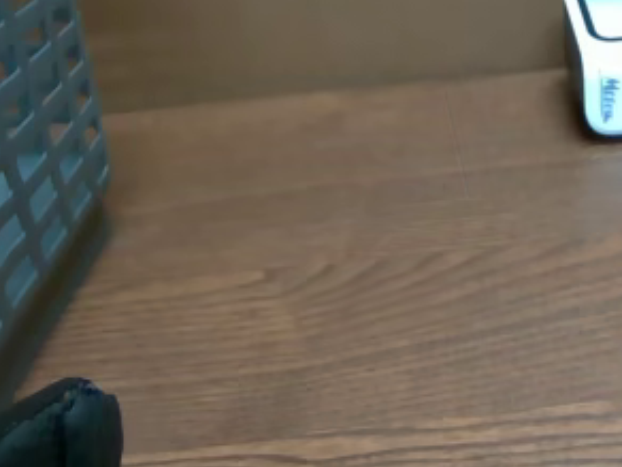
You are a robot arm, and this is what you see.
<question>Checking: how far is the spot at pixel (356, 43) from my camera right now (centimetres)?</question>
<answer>60.1 centimetres.</answer>
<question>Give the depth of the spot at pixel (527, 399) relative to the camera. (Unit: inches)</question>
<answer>11.8 inches.</answer>
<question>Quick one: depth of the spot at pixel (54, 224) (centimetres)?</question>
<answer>39.4 centimetres.</answer>
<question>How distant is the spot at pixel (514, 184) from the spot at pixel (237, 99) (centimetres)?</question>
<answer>29.3 centimetres.</answer>
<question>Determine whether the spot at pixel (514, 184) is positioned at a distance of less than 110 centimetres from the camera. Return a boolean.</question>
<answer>True</answer>
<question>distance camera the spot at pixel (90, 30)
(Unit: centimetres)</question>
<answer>62.5 centimetres.</answer>
